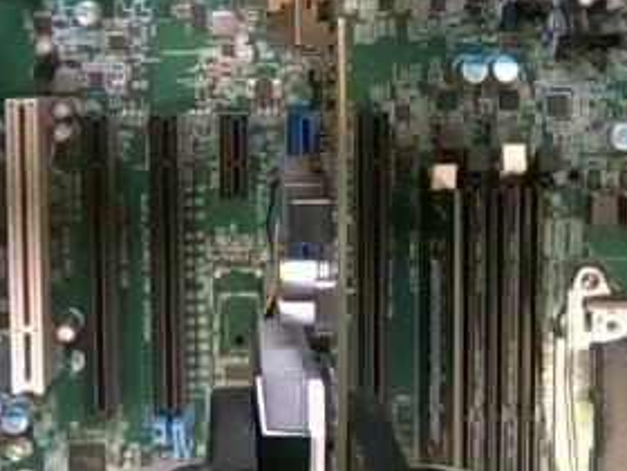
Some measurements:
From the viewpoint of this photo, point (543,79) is 0.27 m away.
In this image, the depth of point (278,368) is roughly 0.14 m.
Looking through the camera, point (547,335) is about 0.28 m away.
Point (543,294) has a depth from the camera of 0.28 m.
